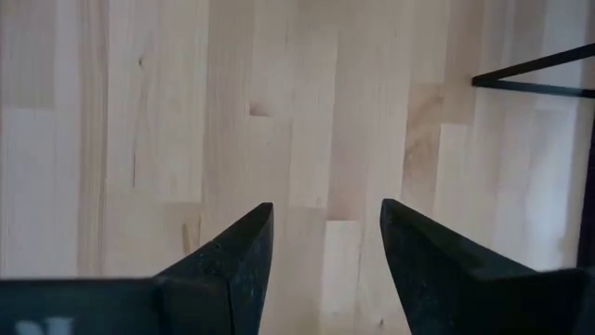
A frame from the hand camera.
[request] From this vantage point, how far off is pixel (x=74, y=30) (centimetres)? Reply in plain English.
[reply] From the look of it, pixel (x=74, y=30) is 28.9 cm from the camera.
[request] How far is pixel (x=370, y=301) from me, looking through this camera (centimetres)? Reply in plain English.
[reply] Measured from the camera, pixel (x=370, y=301) is 37.1 cm away.
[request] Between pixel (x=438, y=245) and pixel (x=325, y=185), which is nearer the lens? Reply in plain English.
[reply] Of pixel (x=325, y=185) and pixel (x=438, y=245), nearest the camera position is pixel (x=438, y=245).
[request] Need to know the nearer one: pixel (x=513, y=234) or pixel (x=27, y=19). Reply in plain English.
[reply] The nearer to the camera, of pixel (x=513, y=234) and pixel (x=27, y=19), is pixel (x=27, y=19).
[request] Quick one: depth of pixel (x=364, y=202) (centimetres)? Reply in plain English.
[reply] Pixel (x=364, y=202) is at a depth of 36.1 cm.
